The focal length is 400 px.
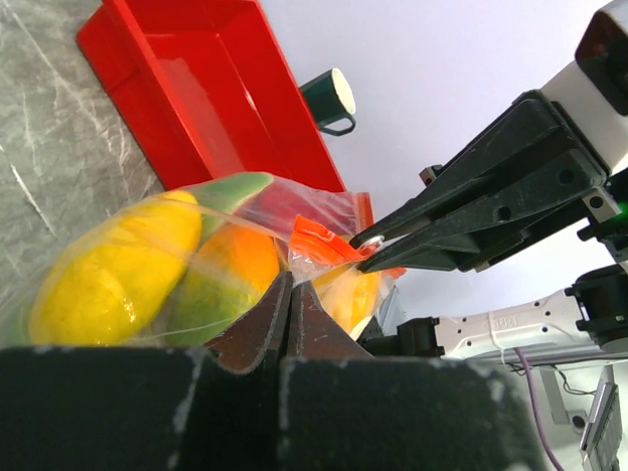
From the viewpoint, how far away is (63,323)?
0.560ft

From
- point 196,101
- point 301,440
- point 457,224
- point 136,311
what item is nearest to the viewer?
point 301,440

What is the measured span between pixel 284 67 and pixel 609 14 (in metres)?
0.47

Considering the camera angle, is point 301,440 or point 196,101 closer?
point 301,440

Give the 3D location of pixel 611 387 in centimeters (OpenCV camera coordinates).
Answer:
(55.1, 28.2, 72.6)

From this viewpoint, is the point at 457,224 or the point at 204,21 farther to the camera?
the point at 204,21

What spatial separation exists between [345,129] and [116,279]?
61.5cm

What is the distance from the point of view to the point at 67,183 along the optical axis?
321 mm

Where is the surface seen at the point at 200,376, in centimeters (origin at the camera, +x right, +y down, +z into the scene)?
(-1.1, 1.4, 3.8)

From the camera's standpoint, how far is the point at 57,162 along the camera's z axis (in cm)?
31.8

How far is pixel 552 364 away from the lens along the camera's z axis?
84.0 cm

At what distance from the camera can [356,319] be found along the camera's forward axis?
0.736ft

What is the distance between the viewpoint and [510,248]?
0.23 m

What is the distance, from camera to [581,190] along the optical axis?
0.19m

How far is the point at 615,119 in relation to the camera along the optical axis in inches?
7.47

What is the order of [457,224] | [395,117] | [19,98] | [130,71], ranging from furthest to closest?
[395,117]
[130,71]
[19,98]
[457,224]

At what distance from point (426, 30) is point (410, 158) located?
0.788ft

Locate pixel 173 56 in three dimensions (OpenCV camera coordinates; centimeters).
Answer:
(-17.2, -21.9, 47.8)

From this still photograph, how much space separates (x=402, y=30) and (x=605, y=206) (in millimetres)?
659

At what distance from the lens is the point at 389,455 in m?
0.03

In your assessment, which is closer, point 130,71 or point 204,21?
point 130,71

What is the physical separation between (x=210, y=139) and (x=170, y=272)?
33.7 centimetres

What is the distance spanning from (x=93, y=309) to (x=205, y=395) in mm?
162
